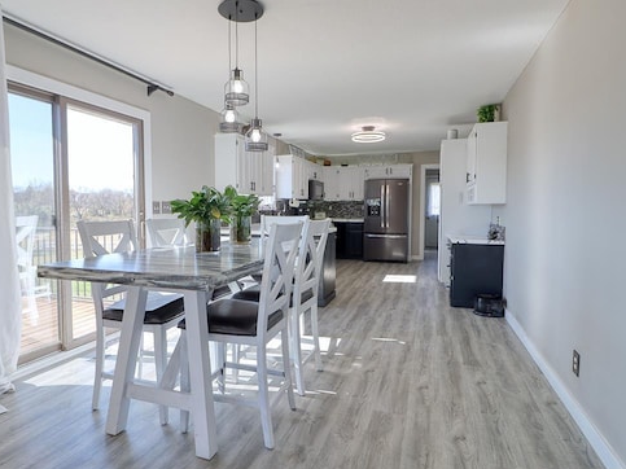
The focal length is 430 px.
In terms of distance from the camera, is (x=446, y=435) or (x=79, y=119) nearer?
(x=446, y=435)

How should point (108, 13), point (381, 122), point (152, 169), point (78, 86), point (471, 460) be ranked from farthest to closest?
point (381, 122)
point (152, 169)
point (78, 86)
point (108, 13)
point (471, 460)

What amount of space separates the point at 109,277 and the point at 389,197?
7.22 metres

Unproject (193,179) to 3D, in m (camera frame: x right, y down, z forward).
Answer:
(-1.33, -0.61, 4.70)

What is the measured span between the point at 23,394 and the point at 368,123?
16.6ft

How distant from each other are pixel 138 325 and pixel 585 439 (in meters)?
2.19

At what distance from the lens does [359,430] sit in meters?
2.18

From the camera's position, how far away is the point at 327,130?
6555 mm

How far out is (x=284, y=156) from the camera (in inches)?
279

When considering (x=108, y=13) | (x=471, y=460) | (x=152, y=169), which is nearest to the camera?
(x=471, y=460)

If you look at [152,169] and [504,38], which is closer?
[504,38]

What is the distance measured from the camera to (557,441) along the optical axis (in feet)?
7.03

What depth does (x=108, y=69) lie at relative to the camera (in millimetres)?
3460

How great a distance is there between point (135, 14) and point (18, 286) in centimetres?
185

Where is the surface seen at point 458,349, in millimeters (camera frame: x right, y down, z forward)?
(1113, 888, 3450)

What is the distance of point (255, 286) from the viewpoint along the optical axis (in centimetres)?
295

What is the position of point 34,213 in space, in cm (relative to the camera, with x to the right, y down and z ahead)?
(-200, -15, 294)

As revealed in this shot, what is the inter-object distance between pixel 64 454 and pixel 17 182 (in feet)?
6.15

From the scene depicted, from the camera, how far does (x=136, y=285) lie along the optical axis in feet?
5.49

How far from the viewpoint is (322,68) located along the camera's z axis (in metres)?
3.71

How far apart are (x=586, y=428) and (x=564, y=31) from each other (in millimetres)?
2280

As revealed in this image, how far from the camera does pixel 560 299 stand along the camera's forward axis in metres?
2.75

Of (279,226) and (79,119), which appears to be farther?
(79,119)
